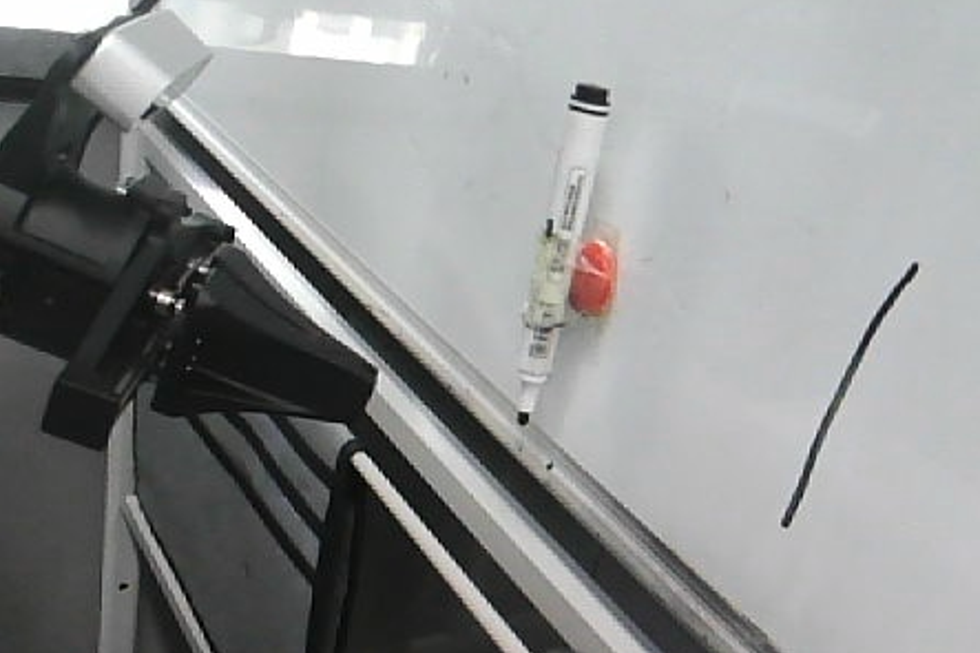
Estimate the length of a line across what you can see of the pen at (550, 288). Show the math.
Real size ≈ 14.6 cm
Edge pixels: (522, 424), (593, 86)
Apparent size = √((593 - 522)² + (424 - 86)²) = 345 px
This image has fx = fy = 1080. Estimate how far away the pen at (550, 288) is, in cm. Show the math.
Depth = focal length × real size / apparent size = 1080 × 14.6 / 345 = 45.7 cm
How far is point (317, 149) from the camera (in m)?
0.634
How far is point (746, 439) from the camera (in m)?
0.367
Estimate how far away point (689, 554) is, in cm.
39.9
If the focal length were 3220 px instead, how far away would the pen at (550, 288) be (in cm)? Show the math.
Depth = focal length × real size / apparent size = 3220 × 14.6 / 345 = 136.3 cm
